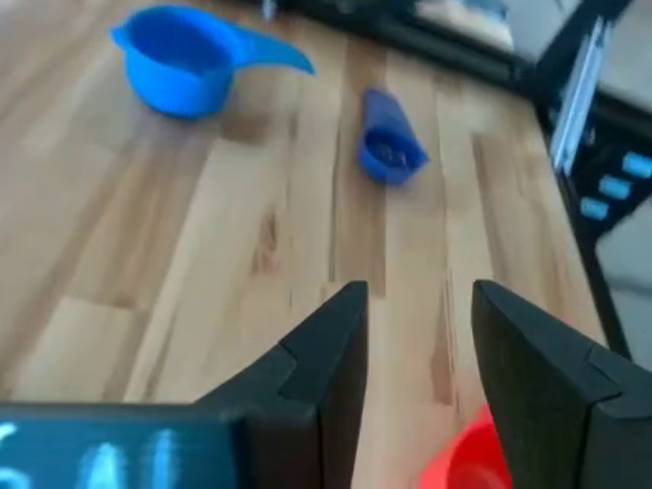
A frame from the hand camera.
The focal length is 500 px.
Suppose the red cup at x=466, y=466 is pushed on its left side, camera view. Does it slide toward the blue cup at x=186, y=47?
no
If the image were flipped vertically, which would be further left, the blue cup at x=186, y=47 or the red cup at x=466, y=466?
the blue cup
